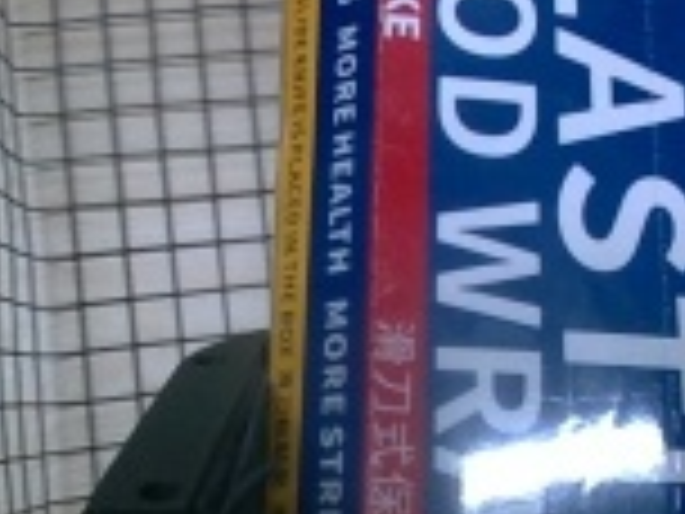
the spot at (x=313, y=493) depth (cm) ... 8.4
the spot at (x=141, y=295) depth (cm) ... 27.5
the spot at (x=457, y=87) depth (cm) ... 9.5
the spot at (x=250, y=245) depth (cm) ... 27.9
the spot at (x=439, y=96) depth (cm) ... 9.4
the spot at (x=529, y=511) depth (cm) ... 8.2
